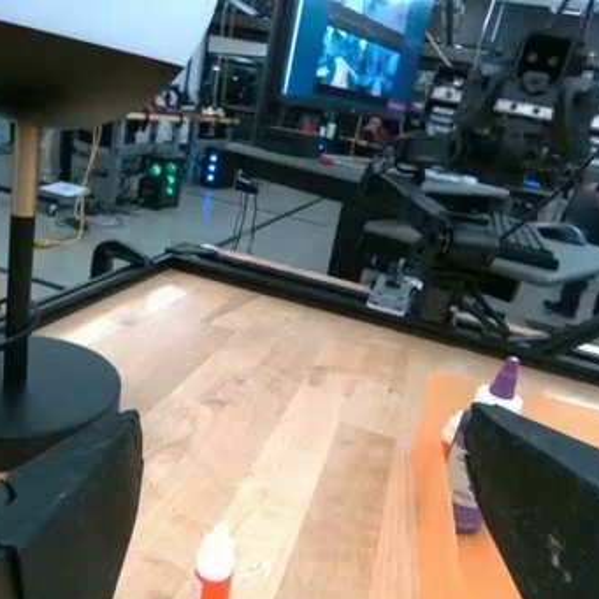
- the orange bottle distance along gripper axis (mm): 116
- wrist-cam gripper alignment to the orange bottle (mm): left by 29 / down by 165
